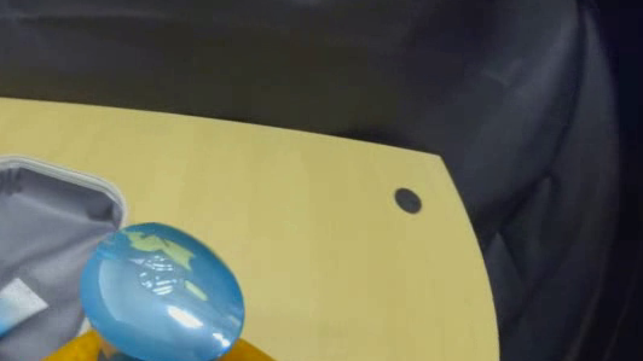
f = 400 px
### the depth at the suitcase near <34, 202>?
37.3 cm

### Ranking the spot at <135, 159> and the bottle near <161, 301> by distance from the camera, which comes out farther?
the spot at <135, 159>

### What's the camera depth reading for the spot at <39, 64>?
53.2 cm

### Tell me the distance between the bottle near <161, 301> and the suitcase near <34, 202>.
42.1 cm

### If I drew a straight line from the spot at <382, 59> to the spot at <208, 338>, how long would it be?
59.8 cm

